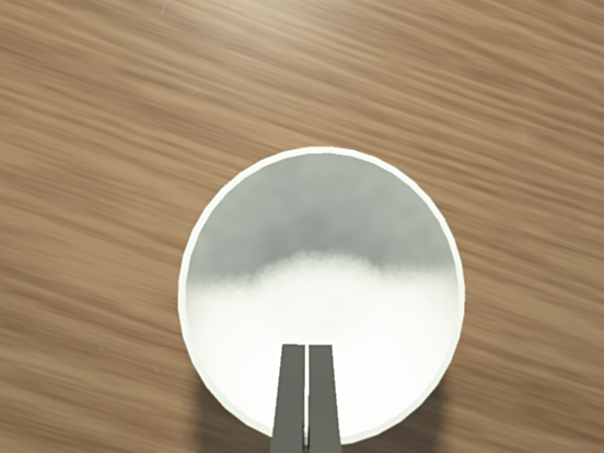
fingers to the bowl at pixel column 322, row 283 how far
56mm

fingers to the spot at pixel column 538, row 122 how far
211mm

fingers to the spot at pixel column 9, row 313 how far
156mm

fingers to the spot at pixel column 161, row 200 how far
117mm

